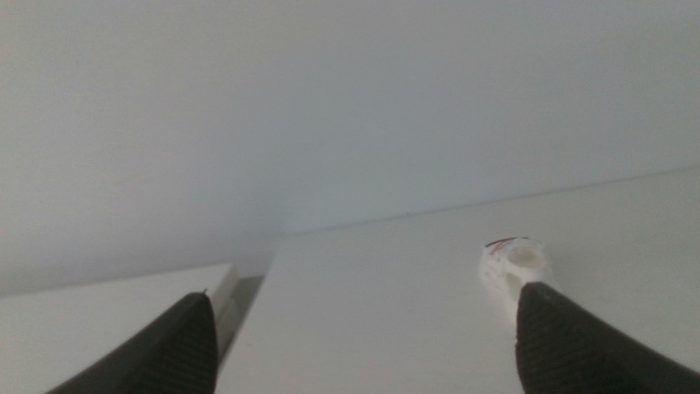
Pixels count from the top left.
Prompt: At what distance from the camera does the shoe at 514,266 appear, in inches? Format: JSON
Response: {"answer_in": 17}

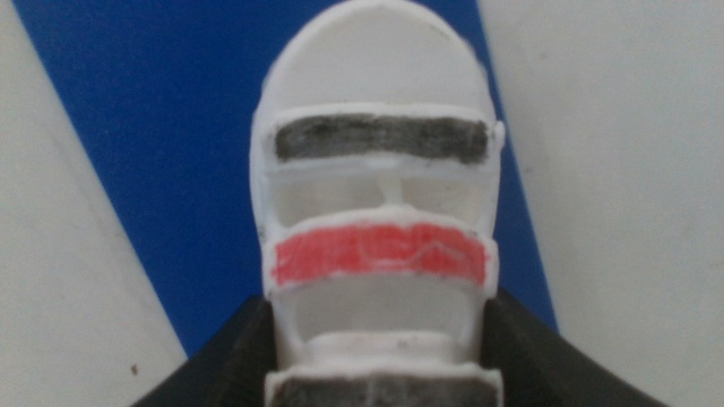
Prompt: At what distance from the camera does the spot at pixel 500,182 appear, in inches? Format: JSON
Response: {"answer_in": 6}

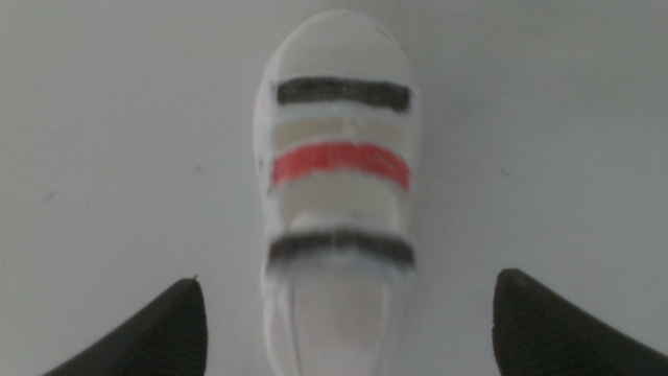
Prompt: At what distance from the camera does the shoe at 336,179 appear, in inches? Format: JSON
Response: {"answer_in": 6}

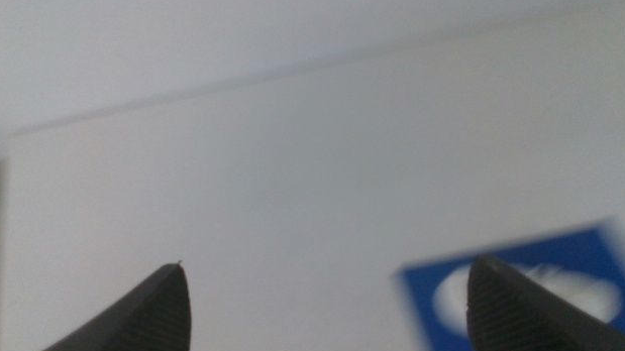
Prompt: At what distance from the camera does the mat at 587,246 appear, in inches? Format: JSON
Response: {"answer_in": 16}

